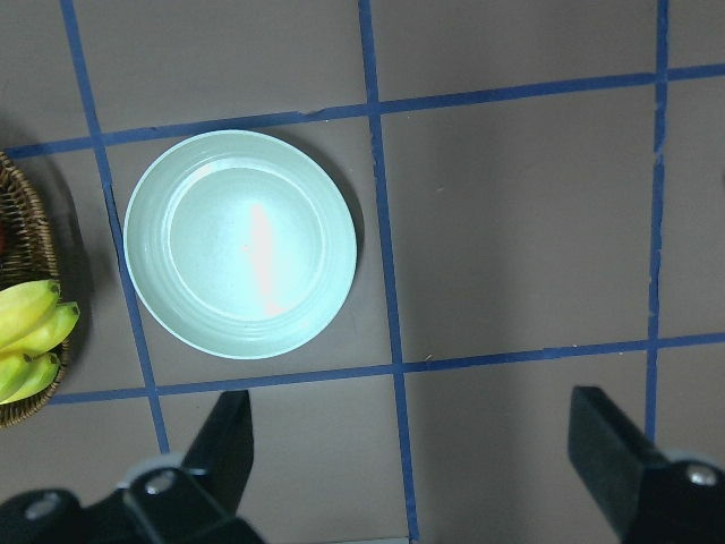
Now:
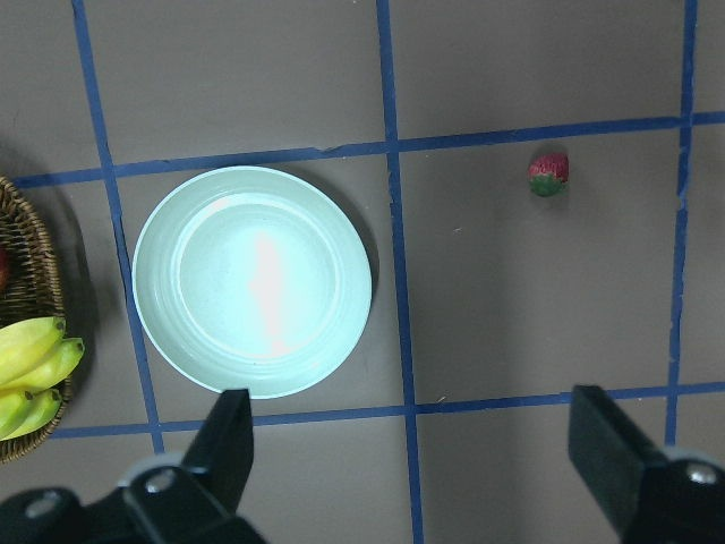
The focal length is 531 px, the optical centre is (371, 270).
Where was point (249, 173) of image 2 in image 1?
[234, 138]
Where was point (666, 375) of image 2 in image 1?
[646, 329]
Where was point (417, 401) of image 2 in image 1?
[405, 360]
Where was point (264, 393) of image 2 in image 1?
[255, 354]
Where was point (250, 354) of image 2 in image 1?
[242, 316]
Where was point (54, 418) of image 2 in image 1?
[54, 382]
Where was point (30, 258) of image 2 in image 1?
[24, 227]
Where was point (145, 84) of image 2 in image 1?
[130, 52]
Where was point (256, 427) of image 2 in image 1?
[250, 392]
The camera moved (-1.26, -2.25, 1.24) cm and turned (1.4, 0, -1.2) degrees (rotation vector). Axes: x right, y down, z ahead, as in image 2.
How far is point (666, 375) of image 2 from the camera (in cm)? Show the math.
Match in image 1: (646, 329)
Lens distortion: small
Corrected for the turn = (646, 329) rotated by (-1.4, 0, 1.2) degrees = (645, 348)
Parallax in y = 348 − 375 = -27 px
Pixels from centre = 348 − 270 = 78 px
Depth = (focal length × move down − pixels from centre × move ahead) / parallax = (531 × (-2.25) − 78 × 1.24) / (-27) = (-1194.75 − 96.72) / (-27) = -1291.47 / (-27) = 47.8 cm
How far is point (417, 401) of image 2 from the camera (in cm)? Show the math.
Match in image 1: (405, 360)
Lens distortion: small
Corrected for the turn = (405, 360) rotated by (-1.4, 0, 1.2) degrees = (403, 374)
Parallax in y = 374 − 401 = -27 px
Pixels from centre = 374 − 270 = 104 px
Depth = (focal length × move down − pixels from centre × move ahead) / parallax = (531 × (-2.25) − 104 × 1.24) / (-27) = (-1194.75 − 128.96) / (-27) = -1323.71 / (-27) = 49.0 cm
